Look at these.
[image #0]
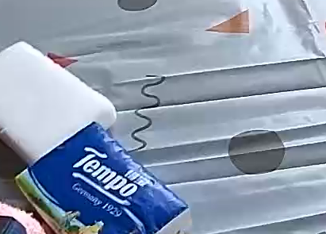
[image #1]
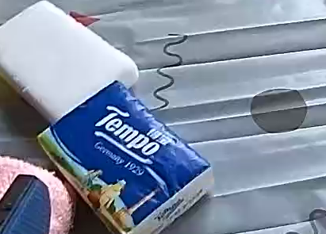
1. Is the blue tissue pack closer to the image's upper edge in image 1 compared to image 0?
yes
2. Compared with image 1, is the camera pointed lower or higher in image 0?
higher
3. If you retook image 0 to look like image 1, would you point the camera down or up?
down
